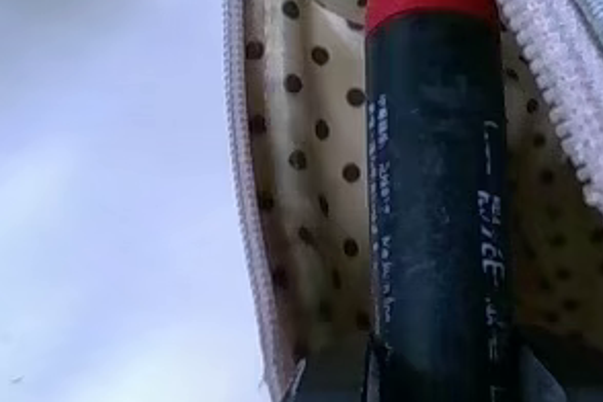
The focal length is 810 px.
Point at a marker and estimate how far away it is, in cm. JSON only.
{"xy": [429, 146], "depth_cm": 9.9}
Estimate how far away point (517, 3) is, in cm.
8.5
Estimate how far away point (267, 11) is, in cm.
12.1
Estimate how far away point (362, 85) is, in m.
0.13
